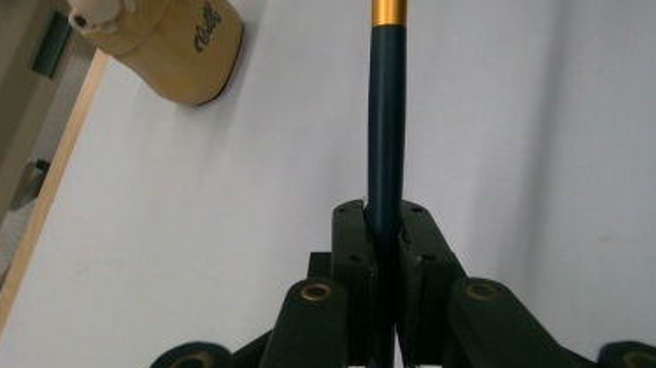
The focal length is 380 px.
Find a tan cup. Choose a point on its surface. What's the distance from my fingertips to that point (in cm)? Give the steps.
Where the fingertips would meet: at (371, 235), depth ~ 11.4 cm
Tan cup: at (174, 39), depth ~ 23.3 cm
Ahead = object depth - fingertip depth = 23.3 - 11.4 = 11.9 cm
Right of the fingertips ~ -11.1 cm
Down from the fingertips ~ -11.3 cm
Total distance = sqrt(ahead**2 + right**2 + down**2) = sqrt(11.9**2 + (-11.1)**2 + (-11.3)**2) = 19.8 cm
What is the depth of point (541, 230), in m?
0.145
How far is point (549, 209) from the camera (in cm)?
14.6
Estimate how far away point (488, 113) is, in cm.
16.9
